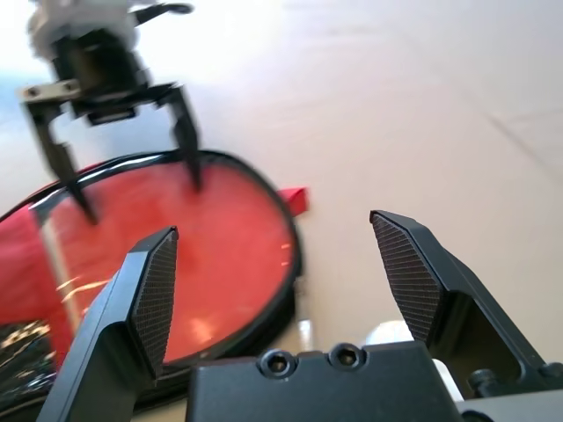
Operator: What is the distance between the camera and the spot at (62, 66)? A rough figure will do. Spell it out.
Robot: twenty-two centimetres
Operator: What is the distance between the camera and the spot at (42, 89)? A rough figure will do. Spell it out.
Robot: twenty-one centimetres
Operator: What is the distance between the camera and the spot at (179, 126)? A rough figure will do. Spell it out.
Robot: twenty-five centimetres
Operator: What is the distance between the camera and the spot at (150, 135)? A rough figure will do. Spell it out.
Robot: thirty centimetres
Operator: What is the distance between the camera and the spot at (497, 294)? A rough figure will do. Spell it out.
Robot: twenty-three centimetres
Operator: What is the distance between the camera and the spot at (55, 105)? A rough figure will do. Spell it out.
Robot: twenty-one centimetres
